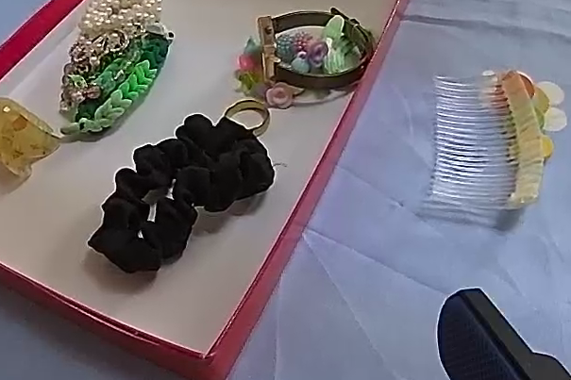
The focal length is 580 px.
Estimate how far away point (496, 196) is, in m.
0.224
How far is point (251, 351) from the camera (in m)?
0.203
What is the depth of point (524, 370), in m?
0.078
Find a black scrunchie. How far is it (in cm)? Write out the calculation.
Pixel: (211, 165)
Edge pixels: (95, 250), (250, 133)
Size in pixels = sqrt((250 - 95)^2 + (250 - 133)^2) = 194 px
Actual size ≈ 8.8 cm
Distance from the camera = focal length * actual size / size in pixels = 580 * 8.8 / 194 = 26.3 cm
